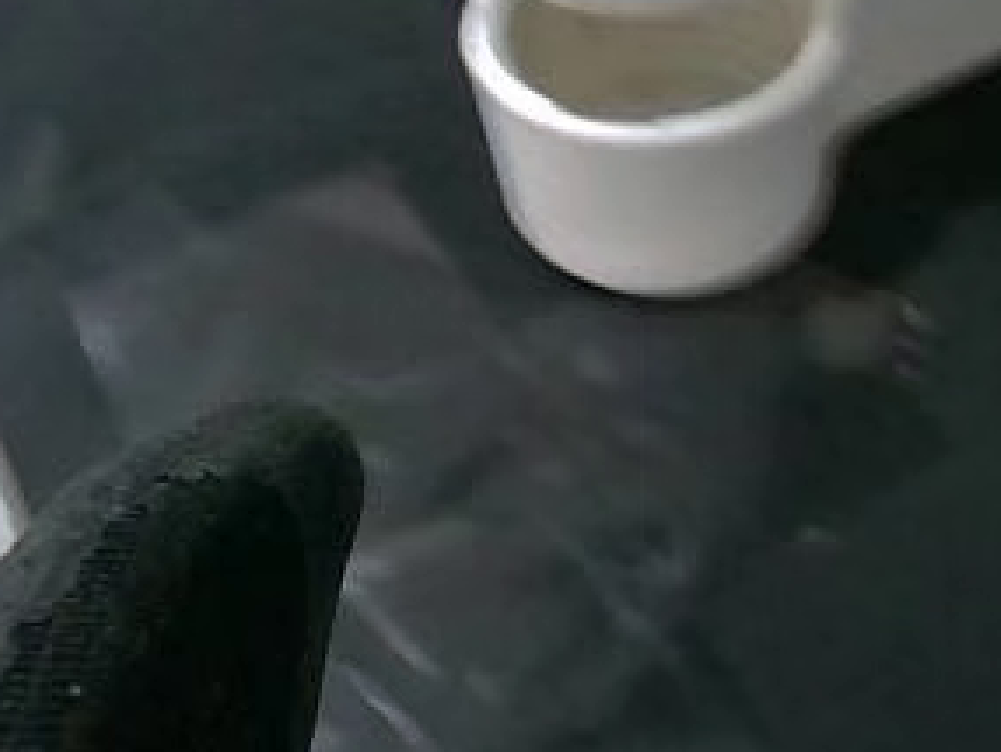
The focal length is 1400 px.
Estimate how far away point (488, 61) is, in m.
0.193
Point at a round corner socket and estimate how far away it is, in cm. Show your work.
Location: (663, 141)
Endpoints: (493, 153), (833, 112)
Span in the image = sqrt((833 - 493)^2 + (153 - 112)^2) = 342 px
Real span ≈ 4.9 cm
Distance from the camera = focal length * real span / span in the image = 1400 * 4.9 / 342 = 20.1 cm
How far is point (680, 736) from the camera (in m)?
0.166
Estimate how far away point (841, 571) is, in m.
0.179
